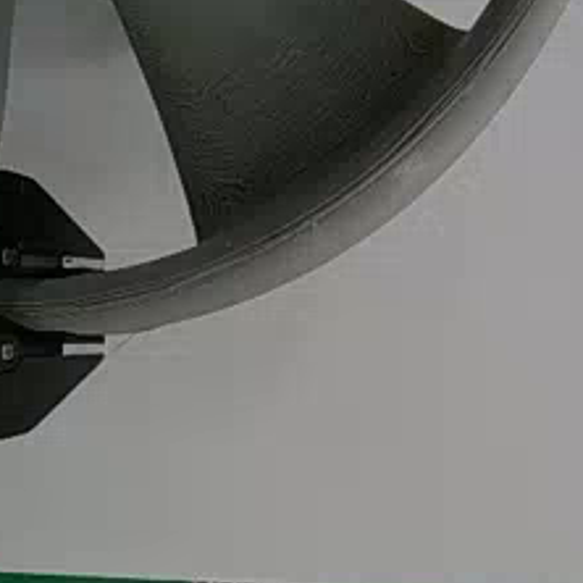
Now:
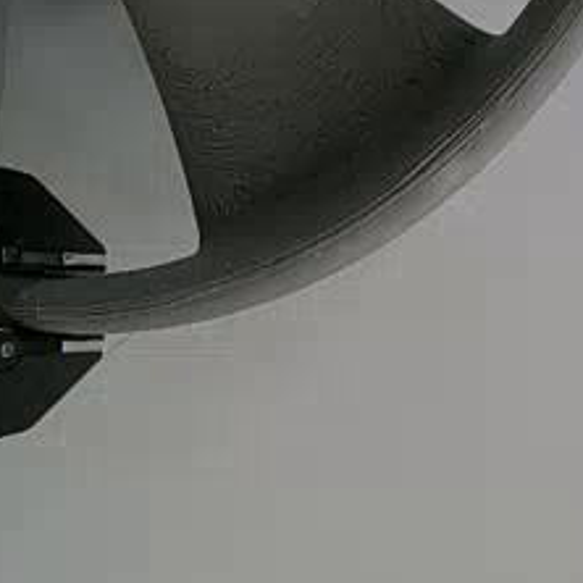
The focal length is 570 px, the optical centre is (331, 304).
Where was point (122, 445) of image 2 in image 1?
[137, 469]
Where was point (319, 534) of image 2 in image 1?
[306, 531]
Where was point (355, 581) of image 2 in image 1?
[339, 569]
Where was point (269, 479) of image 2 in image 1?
[262, 488]
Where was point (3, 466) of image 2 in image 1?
[35, 497]
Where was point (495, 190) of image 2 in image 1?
[425, 245]
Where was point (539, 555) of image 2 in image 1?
[485, 532]
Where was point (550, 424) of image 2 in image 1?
[483, 423]
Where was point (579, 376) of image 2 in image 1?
[501, 384]
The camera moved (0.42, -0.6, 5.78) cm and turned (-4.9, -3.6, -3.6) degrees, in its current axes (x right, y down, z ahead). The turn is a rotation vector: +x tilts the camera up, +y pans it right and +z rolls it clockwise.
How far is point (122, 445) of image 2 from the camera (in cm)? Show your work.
In image 1: (137, 469)
Lens distortion: small
With the camera's turn undone = (137, 469) rotated by (4.9, 3.6, 3.6) degrees = (172, 404)
Disparity in x = 172 - 122 = 50 px
Pixels from centre = 172 - 331 = -159 px
Depth = (focal length · move right - pixels from centre · move ahead) / disparity = (570 · 0.42 - (-159) · 5.78) / 50 = (239.4 - (-919.02)) / 50 = 1158.42 / 50 = 23.2 cm
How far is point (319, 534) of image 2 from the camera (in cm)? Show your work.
In image 1: (306, 531)
Lens distortion: small
With the camera's turn undone = (306, 531) rotated by (4.9, 3.6, 3.6) degrees = (330, 475)
Disparity in y = 475 - 534 = -59 px
Pixels from centre = 475 - 304 = 171 px
Depth = (focal length · move down - pixels from centre · move ahead) / disparity = (570 · (-0.6) - 171 · 5.78) / (-59) = (-342 - 988.38) / (-59) = -1330.38 / (-59) = 22.5 cm
